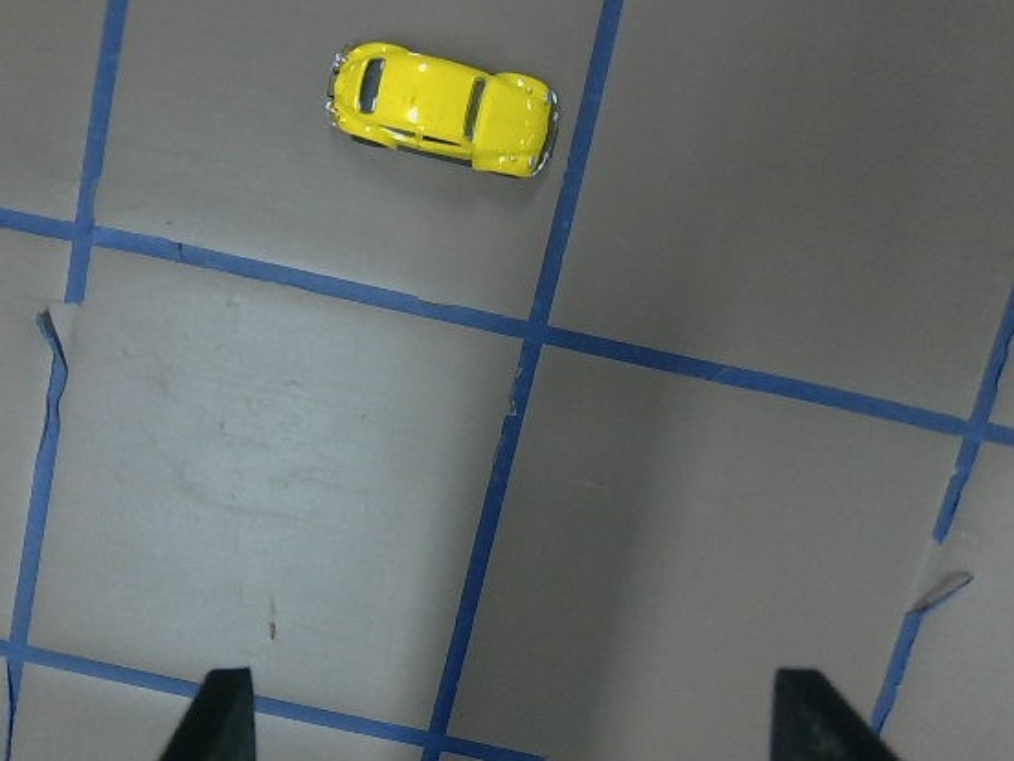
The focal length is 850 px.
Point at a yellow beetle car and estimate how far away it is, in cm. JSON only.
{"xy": [392, 96], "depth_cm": 40.3}
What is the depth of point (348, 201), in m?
0.440
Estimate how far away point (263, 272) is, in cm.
44.6
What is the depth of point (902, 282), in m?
0.442
